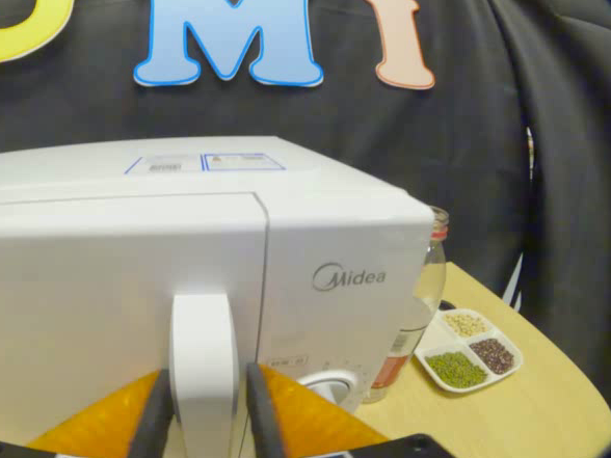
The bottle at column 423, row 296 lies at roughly 25.0 cm from the camera.
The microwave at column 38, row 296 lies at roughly 9.2 cm from the camera.
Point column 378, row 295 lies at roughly 14.3 cm from the camera.
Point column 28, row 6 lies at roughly 30.6 cm from the camera.
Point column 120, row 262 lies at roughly 9.9 cm from the camera.
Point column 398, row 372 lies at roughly 29.5 cm from the camera.
